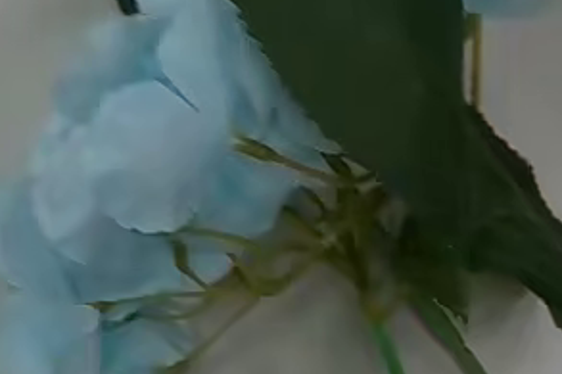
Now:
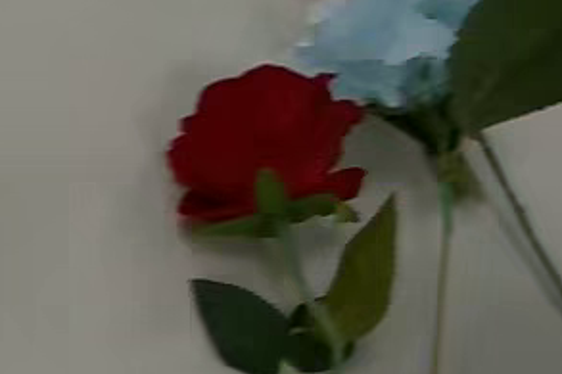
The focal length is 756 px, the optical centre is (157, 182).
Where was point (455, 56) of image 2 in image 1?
out of view
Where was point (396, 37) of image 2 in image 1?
out of view
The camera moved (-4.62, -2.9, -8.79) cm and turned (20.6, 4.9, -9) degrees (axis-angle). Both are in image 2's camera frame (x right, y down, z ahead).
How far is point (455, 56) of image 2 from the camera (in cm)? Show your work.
Same point in image 1: out of view, so can't triangulate
Depth by eye ≈ 37.4 cm
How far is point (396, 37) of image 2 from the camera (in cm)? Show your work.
Same point in image 1: out of view, so can't triangulate
Depth by eye ≈ 36.7 cm
